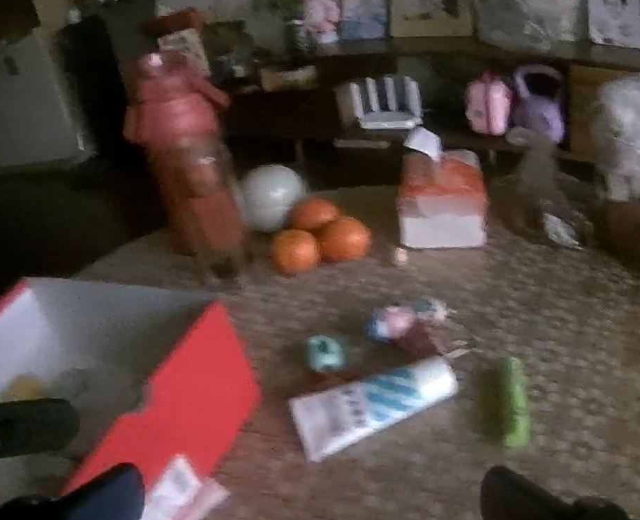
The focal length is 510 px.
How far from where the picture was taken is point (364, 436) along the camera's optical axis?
0.375 m

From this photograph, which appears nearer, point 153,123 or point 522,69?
point 153,123

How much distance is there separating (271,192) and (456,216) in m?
0.224

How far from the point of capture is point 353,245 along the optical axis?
22.45 inches

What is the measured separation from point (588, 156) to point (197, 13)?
73.53 inches

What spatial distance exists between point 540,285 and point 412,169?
7.85 inches

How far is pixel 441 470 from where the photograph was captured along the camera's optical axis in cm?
33.5

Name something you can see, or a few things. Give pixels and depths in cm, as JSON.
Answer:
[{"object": "tube", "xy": [373, 405], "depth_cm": 37.1}, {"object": "box", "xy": [188, 402], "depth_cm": 34.1}, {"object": "green stick", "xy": [510, 402], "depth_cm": 35.8}]

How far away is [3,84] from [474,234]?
3.595 meters

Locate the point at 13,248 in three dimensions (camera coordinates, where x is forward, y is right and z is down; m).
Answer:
(2.297, -1.531, -0.110)

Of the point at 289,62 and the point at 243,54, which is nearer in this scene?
the point at 289,62

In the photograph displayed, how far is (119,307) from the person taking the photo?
0.441 m

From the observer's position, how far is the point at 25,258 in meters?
2.170

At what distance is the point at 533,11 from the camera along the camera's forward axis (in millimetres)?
1404

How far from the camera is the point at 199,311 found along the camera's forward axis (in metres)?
0.391

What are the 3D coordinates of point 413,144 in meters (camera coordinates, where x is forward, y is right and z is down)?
(0.541, 0.098, -0.125)

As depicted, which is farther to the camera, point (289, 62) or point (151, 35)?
point (151, 35)

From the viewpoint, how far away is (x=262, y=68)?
201.8 cm
